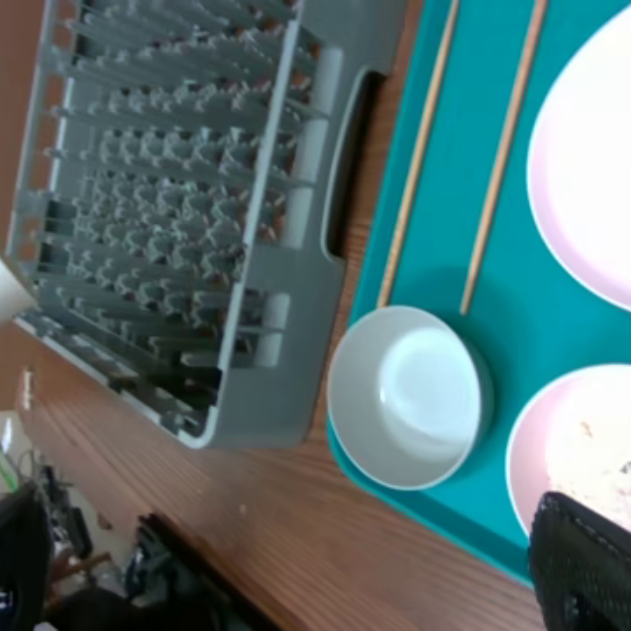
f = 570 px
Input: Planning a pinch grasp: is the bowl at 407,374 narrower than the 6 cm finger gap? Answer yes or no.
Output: No
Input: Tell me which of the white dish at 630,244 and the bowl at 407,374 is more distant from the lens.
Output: bowl
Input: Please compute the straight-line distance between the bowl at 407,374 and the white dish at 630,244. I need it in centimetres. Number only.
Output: 16.9
